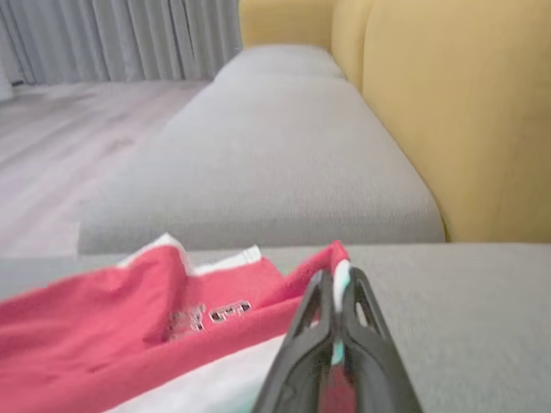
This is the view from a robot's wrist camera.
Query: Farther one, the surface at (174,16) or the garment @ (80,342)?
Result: the surface at (174,16)
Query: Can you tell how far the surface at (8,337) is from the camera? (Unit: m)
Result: 0.25 m
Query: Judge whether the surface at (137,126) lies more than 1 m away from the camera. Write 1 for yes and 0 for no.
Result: 1
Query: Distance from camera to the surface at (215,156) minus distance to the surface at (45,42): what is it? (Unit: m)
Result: -2.88 m
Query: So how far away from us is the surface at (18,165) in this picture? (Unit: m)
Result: 1.81 m
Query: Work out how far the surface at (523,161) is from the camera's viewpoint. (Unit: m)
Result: 0.43 m
